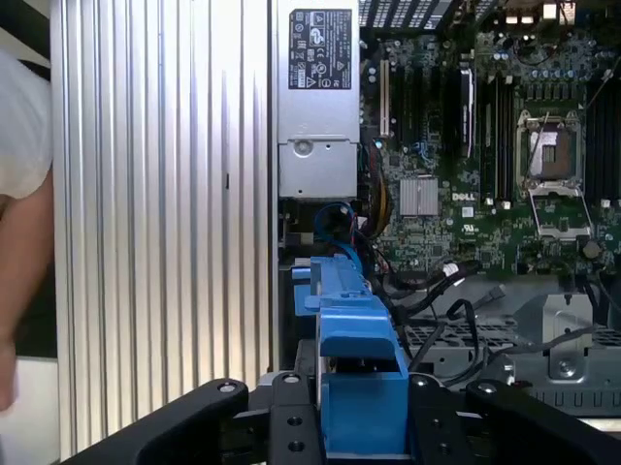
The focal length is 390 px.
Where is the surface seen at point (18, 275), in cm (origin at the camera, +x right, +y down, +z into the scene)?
(-43.2, 5.7, 56.0)

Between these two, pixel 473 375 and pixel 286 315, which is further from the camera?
pixel 473 375

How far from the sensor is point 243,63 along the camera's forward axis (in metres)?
0.475

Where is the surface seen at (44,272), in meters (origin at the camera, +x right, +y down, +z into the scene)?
(-0.392, 0.052, 0.556)

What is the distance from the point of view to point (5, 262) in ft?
1.846

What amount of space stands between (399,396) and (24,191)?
612 mm

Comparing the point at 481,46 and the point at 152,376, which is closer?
the point at 481,46

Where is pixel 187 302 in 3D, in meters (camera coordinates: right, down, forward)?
(-0.156, 0.083, 0.482)

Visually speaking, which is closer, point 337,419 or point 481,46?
point 337,419

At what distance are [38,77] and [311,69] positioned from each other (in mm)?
415

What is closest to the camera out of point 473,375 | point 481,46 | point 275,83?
point 275,83

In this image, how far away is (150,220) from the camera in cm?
47.9

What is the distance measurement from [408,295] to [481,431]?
357 mm

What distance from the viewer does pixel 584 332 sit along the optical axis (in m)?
0.352

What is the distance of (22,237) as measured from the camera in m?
0.548

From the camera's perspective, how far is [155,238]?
47.9 cm

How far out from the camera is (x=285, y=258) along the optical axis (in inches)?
13.85

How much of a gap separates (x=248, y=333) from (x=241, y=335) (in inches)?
0.43

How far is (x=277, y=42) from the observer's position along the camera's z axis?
302 mm

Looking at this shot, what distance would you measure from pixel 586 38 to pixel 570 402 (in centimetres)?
40.9

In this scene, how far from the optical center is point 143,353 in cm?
48.3

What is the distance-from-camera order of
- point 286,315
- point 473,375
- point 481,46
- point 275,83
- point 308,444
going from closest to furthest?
point 308,444, point 275,83, point 286,315, point 473,375, point 481,46

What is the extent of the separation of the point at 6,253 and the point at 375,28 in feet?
1.969
